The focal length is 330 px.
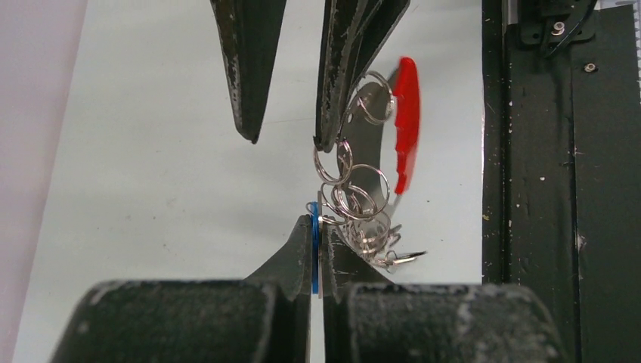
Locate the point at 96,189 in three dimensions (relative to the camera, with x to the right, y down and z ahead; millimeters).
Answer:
(-380, 12, 541)

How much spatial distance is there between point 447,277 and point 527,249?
0.087m

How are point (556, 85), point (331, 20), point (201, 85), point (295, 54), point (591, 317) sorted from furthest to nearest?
point (201, 85), point (295, 54), point (556, 85), point (591, 317), point (331, 20)

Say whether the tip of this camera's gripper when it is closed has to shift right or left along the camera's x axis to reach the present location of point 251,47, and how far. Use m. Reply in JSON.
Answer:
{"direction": "left", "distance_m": 0.022}

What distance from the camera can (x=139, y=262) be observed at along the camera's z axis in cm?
49.0

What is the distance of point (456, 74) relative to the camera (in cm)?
39.5

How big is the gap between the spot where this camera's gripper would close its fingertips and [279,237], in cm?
28.9

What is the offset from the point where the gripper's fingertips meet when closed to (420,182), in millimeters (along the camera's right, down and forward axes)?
(117, -18, 236)

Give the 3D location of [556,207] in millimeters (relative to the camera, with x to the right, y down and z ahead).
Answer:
(244, 27, 336)

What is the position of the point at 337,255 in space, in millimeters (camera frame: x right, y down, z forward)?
(4, 22, 95)

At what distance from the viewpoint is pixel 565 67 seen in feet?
1.162

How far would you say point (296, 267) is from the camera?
0.087 metres

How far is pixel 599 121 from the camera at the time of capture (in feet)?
1.100

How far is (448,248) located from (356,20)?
321mm

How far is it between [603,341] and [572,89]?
0.833 ft

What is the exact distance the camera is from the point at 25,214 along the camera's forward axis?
0.553 m

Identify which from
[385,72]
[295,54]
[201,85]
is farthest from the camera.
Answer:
[201,85]

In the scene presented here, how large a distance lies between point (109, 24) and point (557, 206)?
76.6 centimetres

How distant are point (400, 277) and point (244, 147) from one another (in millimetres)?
273

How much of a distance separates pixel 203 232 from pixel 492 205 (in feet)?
1.235

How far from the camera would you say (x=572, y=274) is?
1.057 feet

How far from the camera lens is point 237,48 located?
10.6 cm

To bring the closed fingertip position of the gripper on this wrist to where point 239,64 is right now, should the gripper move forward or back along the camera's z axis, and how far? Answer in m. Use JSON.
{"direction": "back", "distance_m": 0.040}

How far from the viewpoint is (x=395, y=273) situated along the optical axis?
377 millimetres

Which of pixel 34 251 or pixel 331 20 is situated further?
pixel 34 251

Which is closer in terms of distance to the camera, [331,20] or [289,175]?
[331,20]
